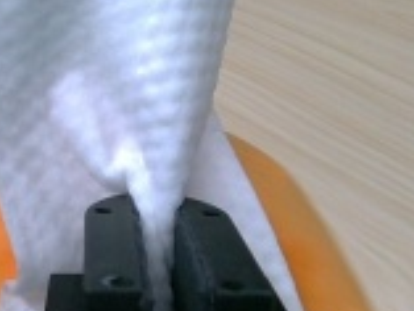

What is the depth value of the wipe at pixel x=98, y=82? About 11.1 centimetres.
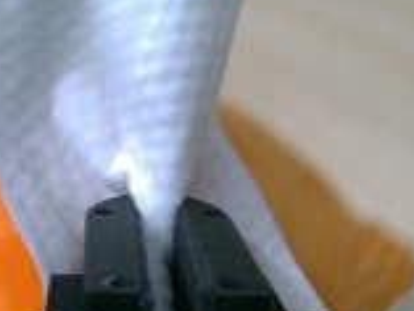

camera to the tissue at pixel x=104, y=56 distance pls About 11.0 centimetres.
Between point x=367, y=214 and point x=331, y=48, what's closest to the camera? Point x=367, y=214.
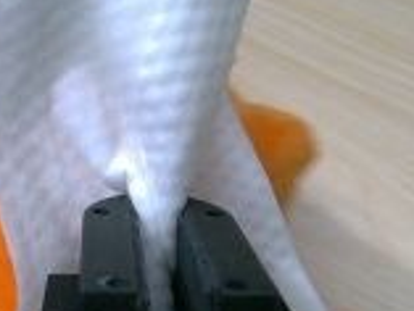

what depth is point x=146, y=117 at About 10.2 centimetres.
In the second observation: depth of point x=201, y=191 About 13.0 centimetres.
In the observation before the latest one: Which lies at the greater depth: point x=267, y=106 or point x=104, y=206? Point x=267, y=106.
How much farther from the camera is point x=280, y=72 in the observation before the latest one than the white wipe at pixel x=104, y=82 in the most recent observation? 16.1 centimetres.
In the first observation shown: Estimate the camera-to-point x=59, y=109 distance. About 11.1 centimetres.
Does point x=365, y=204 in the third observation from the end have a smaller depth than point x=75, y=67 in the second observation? No.
